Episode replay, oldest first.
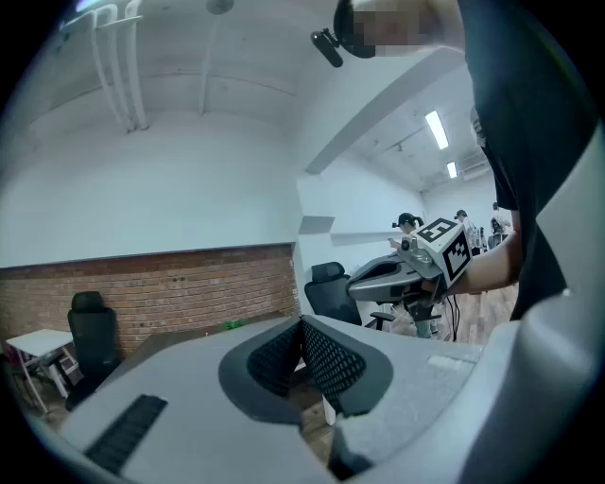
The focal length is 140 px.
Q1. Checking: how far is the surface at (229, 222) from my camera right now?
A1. 1.139 meters

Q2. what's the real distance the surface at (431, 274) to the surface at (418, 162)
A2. 4.558 meters

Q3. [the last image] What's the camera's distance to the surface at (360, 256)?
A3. 2.088 meters

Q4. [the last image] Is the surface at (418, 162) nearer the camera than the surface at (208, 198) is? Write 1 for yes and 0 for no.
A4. 0

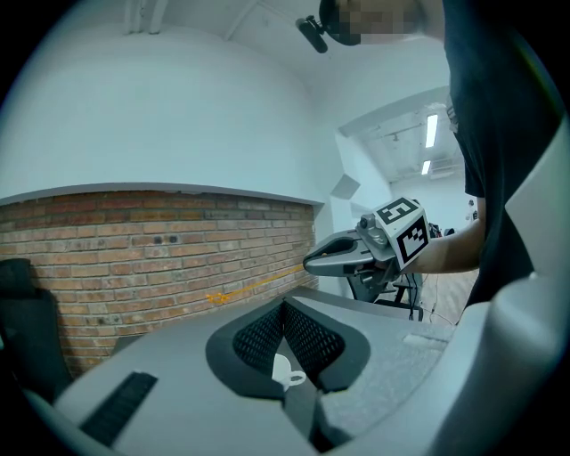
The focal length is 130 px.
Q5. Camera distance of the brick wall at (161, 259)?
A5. 0.469 meters

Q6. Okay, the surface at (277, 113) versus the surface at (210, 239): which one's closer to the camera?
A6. the surface at (210, 239)

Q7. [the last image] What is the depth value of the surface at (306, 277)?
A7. 1.078 meters

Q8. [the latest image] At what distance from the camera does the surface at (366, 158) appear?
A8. 2.524 meters

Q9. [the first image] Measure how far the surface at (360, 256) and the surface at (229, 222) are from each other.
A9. 1.818 meters

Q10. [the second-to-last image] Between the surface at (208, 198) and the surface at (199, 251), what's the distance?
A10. 0.472 meters

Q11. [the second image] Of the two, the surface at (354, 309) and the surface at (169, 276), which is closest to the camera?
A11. the surface at (169, 276)

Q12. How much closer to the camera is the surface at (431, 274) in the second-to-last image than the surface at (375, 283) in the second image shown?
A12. 0.035 meters

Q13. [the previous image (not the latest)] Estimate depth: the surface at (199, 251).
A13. 1.074 meters

